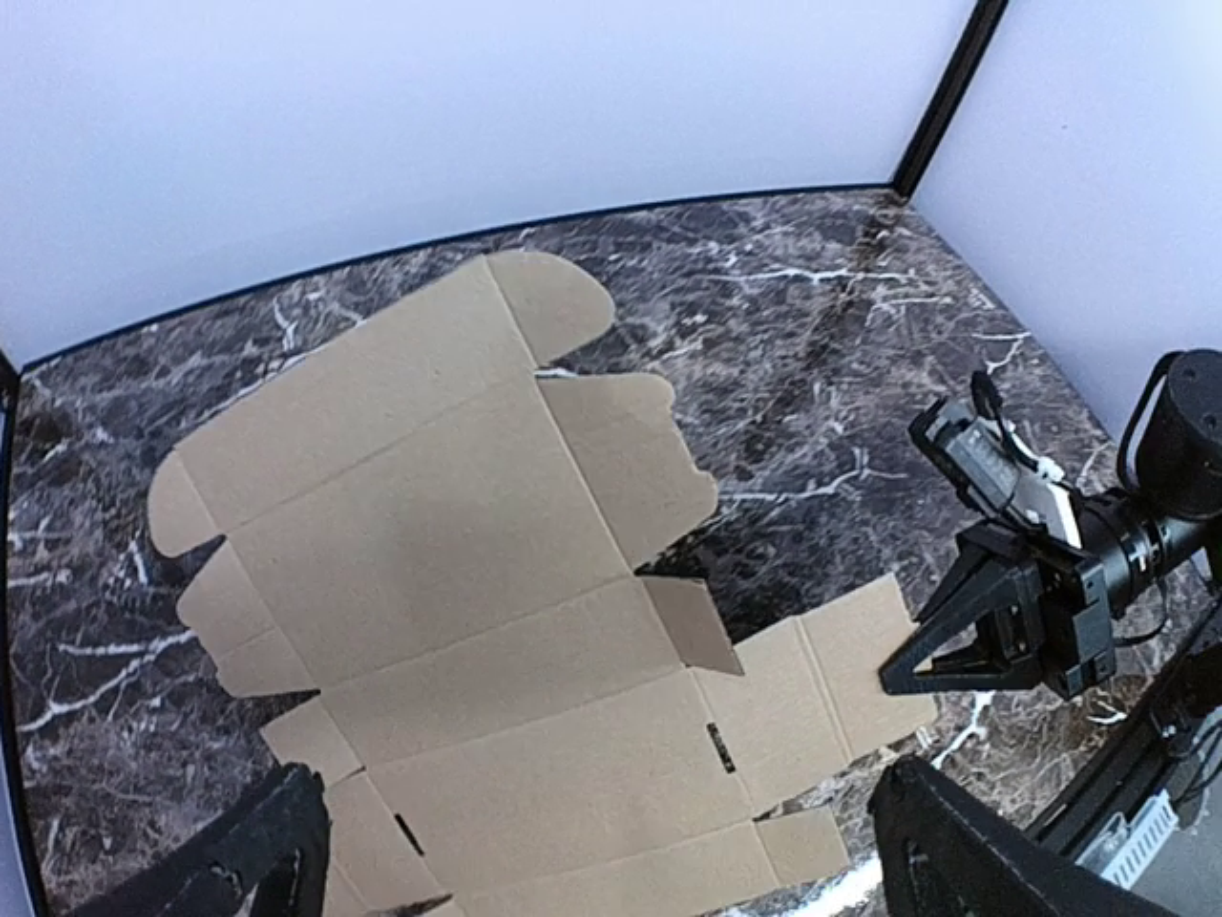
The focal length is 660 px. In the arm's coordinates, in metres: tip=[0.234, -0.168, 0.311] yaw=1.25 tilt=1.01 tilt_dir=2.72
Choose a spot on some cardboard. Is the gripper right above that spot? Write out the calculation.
Cardboard: at (541, 734)
Where the gripper would land: (534, 831)
Error right in the picture: about 0.001 m
Error up in the picture: about 0.042 m
Picture right, in the arm's axes = (cos(yaw), sin(yaw)) = (cos(1.25), sin(1.25)) = (0.315, 0.949)
Picture up, in the arm's axes = (-sin(yaw), cos(yaw)) = (-0.949, 0.315)
Move = error right * picture right + error up * picture up = 0.001 * (0.315, 0.949) + 0.042 * (-0.949, 0.315) = (-0.040, 0.014) m
New position = tip + move = (0.234, -0.168) + (-0.040, 0.014) = (0.194, -0.154) m
Distance to move = sqrt((-0.040)^2 + 0.014^2) = 0.042 m
Lined up (within 0.02 m)? 0.042 >= 0.02, so no
